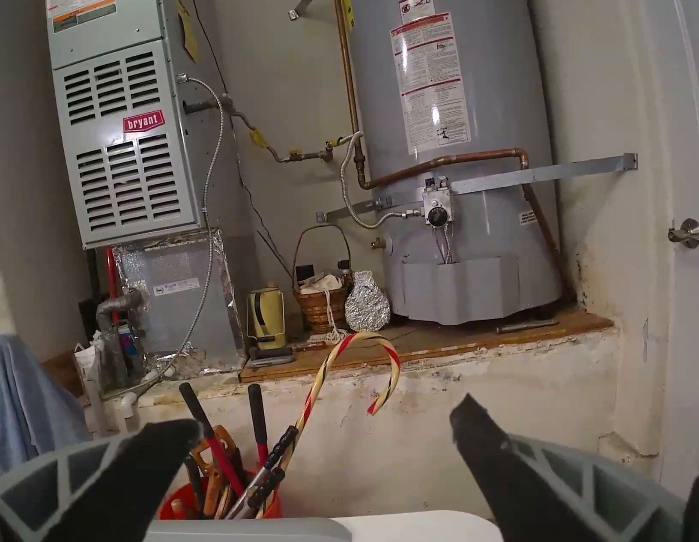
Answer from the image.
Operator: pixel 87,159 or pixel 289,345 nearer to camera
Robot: pixel 87,159
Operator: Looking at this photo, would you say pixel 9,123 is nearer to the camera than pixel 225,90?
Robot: yep
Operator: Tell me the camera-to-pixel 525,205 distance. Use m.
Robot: 1.26m
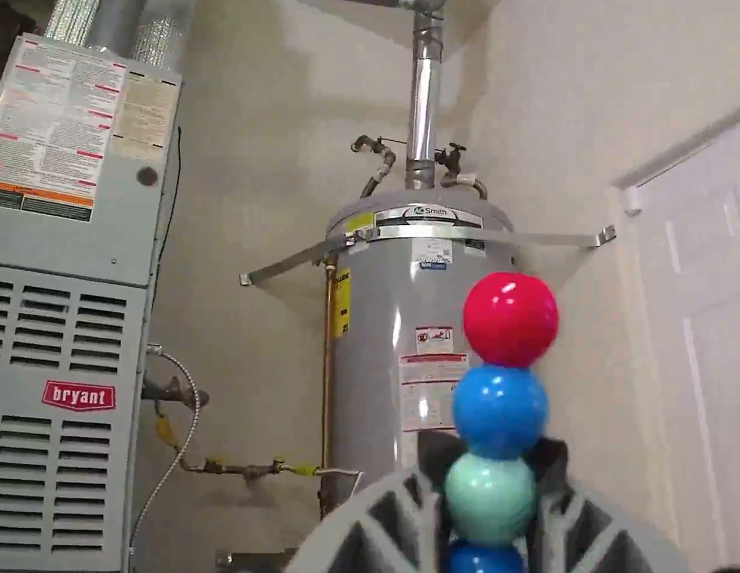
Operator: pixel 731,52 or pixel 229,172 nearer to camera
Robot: pixel 731,52
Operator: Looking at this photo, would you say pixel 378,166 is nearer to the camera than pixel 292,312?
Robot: nope
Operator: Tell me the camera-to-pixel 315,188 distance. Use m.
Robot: 2.31m
